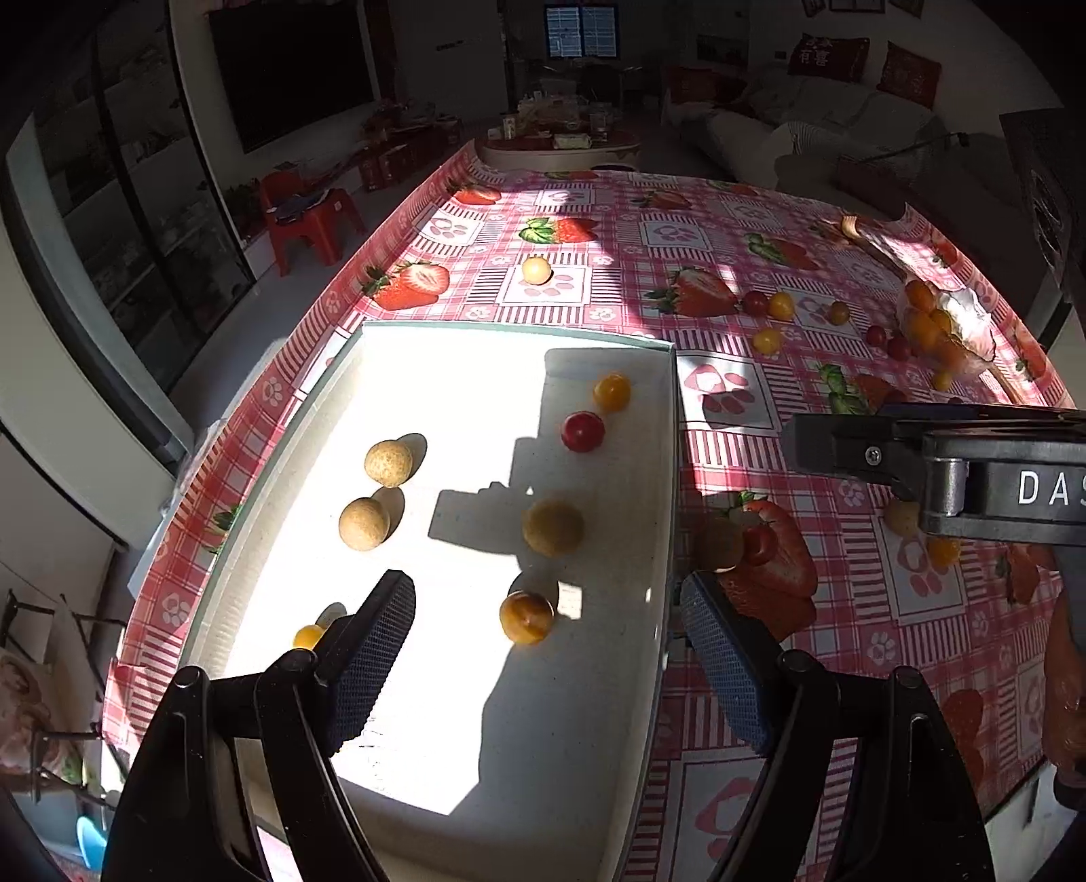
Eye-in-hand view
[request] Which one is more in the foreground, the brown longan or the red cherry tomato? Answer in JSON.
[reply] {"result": "brown longan"}
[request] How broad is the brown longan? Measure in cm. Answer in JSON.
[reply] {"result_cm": 3}
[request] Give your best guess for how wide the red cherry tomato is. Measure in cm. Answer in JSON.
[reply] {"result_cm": 2}
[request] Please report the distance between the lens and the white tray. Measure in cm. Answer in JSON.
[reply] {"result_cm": 14}
